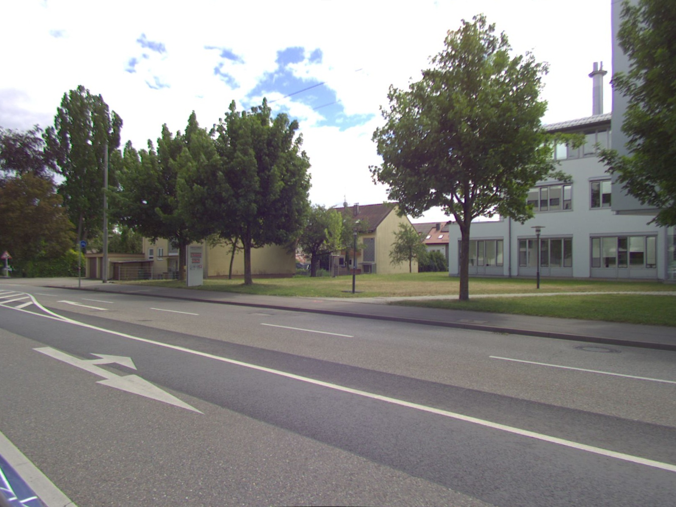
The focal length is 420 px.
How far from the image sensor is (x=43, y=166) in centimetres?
5815

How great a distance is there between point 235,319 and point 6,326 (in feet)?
17.4

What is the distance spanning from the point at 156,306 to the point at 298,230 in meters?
9.94

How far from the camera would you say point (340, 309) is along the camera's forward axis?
557 inches

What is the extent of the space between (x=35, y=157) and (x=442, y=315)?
64681 millimetres

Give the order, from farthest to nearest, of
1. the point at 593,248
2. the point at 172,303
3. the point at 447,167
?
the point at 593,248 → the point at 172,303 → the point at 447,167

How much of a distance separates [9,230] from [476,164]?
4837cm

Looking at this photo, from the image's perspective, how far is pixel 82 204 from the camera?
63078 mm

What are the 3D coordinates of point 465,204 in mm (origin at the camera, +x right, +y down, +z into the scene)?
(4791, -1781, 15932)

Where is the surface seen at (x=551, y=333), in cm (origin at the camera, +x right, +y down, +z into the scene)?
(479, 176, 961)

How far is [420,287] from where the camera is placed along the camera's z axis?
21.6 meters

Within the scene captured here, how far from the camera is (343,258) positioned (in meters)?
61.4

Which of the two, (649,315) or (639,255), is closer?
(649,315)

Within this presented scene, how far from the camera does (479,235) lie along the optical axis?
34.6 metres

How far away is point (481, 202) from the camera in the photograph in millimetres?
17335

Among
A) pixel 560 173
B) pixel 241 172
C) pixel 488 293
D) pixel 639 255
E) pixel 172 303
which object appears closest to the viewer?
pixel 560 173

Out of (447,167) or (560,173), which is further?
(560,173)

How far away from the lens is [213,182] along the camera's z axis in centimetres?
2121

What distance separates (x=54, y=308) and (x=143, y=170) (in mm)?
14003

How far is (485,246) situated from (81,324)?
30.4 m

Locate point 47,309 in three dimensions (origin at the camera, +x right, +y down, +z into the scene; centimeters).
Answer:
(-967, 181, 1380)

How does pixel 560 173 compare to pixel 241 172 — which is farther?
pixel 241 172

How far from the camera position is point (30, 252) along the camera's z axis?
43395 millimetres
